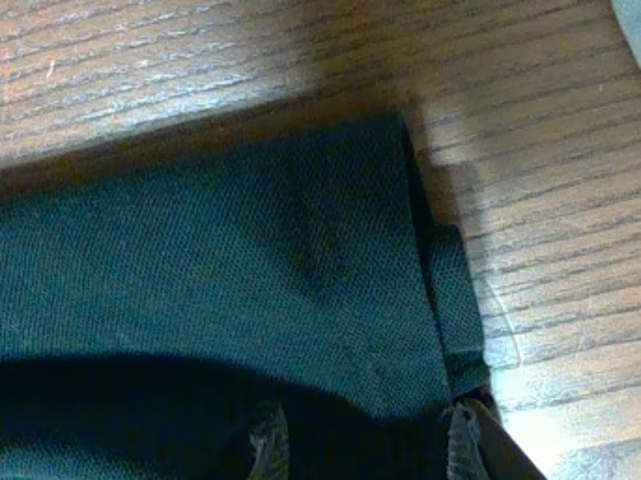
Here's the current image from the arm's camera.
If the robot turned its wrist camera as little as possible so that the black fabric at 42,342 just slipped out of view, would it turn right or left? Right.
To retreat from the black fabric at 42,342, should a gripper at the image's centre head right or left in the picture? Right.
